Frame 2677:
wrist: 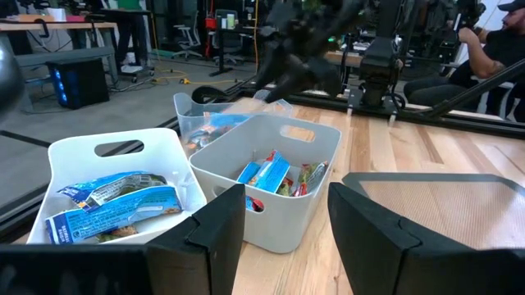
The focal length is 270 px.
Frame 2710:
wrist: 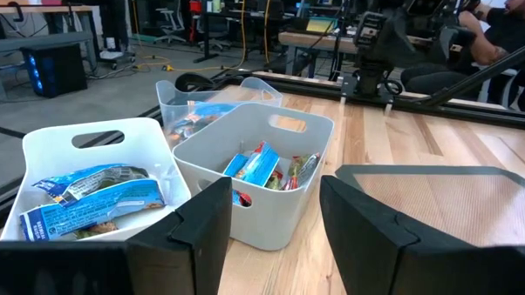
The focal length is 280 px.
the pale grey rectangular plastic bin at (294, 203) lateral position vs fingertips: right by 1.0 inches
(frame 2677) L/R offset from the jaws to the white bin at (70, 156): left by 9.5 inches
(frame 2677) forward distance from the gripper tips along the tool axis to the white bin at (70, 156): 7.7 inches
